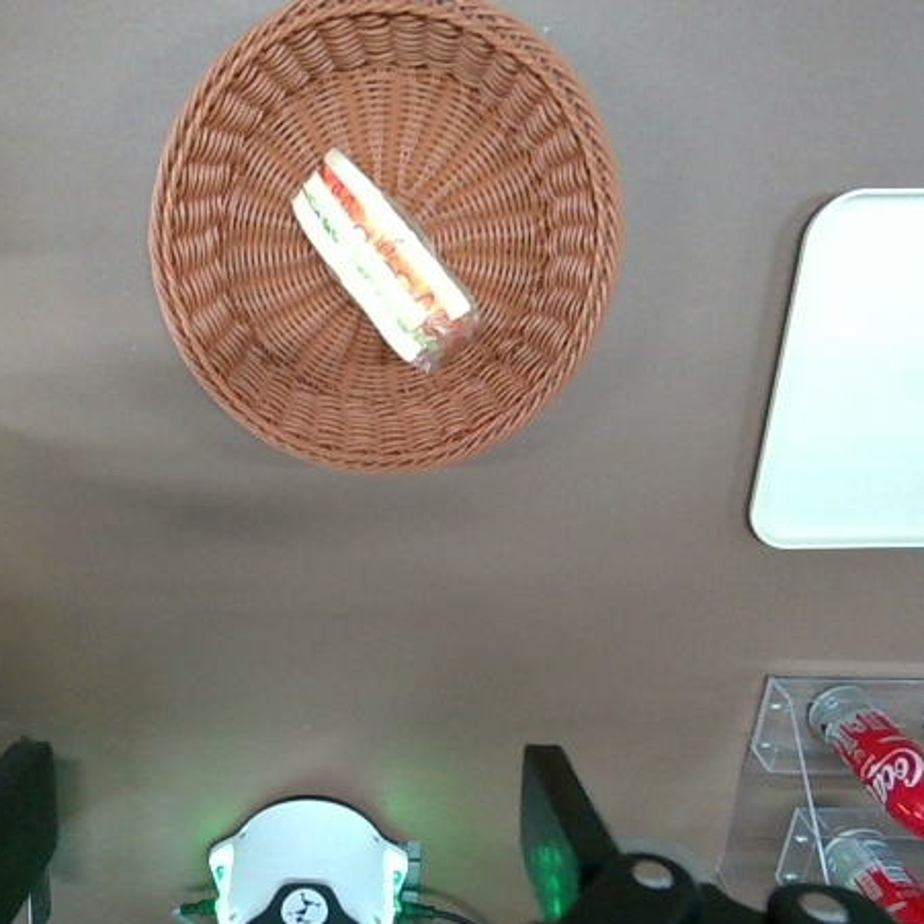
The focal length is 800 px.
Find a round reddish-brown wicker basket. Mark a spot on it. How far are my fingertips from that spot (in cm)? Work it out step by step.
Where the fingertips would meet: at (294, 757), depth ≈ 16.3 cm
Round reddish-brown wicker basket: at (246, 349), depth ≈ 55.4 cm
Forward = object depth - fingertip depth = 55.4 - 16.3 = 39.1 cm
Right of the fingertips ≈ -6.2 cm
Down from the fingertips ≈ -15.9 cm
Straight-line distance = √(forward² + right² + down²) = √(39.1² + (-6.2)² + (-15.9)²) = 42.7 cm
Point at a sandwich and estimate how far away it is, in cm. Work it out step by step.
Position in the image: (386, 257)
Edges: (345, 287), (416, 232)
Span in the image = √((416 - 345)² + (287 - 232)²) = 90 px
Physical span ≈ 5.1 cm
Distance from the camera = focal length × physical span / span in the image = 800 × 5.1 / 90 = 45.3 cm
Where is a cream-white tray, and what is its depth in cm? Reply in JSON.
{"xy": [892, 369], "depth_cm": 57.8}
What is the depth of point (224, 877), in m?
0.715
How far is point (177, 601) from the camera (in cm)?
65.6
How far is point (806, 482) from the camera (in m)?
0.612
